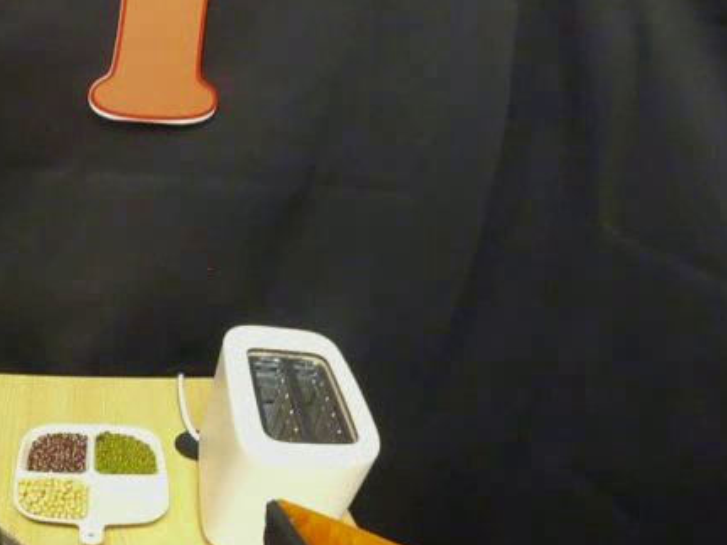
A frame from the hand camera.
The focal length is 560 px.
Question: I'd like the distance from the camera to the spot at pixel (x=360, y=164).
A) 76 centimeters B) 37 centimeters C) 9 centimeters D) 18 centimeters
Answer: A

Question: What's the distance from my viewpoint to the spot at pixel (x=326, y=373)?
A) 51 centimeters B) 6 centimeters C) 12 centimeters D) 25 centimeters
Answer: A

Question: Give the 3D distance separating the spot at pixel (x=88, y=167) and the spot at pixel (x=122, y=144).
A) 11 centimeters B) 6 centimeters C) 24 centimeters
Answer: B

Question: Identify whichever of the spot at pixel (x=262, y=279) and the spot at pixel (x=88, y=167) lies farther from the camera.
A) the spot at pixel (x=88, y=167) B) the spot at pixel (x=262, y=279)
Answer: B

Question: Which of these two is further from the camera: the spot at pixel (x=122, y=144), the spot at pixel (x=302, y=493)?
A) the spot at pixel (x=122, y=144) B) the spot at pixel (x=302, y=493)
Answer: A

